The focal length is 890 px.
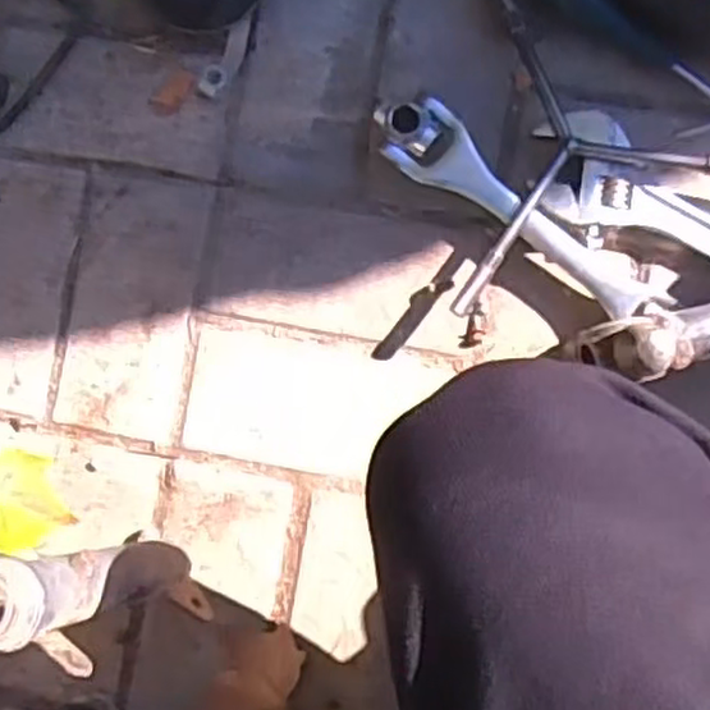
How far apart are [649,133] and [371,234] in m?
0.199

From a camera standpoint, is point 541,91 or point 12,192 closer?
point 541,91

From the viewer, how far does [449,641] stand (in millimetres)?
329

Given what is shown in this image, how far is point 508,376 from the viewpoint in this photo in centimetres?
35.9

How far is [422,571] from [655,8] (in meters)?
0.412

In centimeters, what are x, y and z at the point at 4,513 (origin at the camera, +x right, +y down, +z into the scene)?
(-26.5, 12.0, 67.0)

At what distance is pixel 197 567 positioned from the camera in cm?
64.7

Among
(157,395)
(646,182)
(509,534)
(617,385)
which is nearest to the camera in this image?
(509,534)

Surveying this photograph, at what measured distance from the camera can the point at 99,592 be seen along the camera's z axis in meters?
0.503

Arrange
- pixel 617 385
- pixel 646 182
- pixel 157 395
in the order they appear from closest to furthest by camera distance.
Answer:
pixel 617 385 < pixel 646 182 < pixel 157 395

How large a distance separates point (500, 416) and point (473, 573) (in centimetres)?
5.7

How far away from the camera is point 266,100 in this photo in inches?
25.10

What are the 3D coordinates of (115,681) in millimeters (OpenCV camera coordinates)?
(-175, 238, 654)

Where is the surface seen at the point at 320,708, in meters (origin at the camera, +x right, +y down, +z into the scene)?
(-0.024, 0.247, 0.632)

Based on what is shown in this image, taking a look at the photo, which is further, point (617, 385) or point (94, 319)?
point (94, 319)

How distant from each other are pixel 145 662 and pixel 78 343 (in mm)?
240

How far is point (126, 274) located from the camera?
25.91 inches

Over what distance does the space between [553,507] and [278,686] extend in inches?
15.20

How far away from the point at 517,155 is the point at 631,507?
0.352 meters

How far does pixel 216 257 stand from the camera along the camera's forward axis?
2.120ft

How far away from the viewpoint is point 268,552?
25.29 inches

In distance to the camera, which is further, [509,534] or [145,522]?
[145,522]

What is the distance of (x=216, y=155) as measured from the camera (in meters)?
0.645
